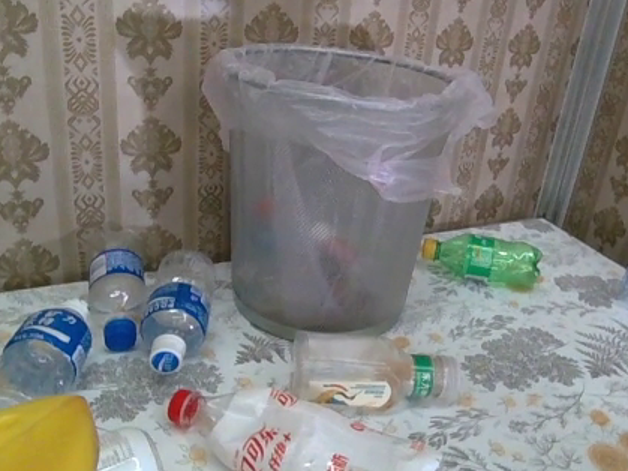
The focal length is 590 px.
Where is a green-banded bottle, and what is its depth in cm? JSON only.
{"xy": [499, 263], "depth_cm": 79.0}
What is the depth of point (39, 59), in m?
0.585
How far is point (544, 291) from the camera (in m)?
0.814
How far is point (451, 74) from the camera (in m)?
0.676
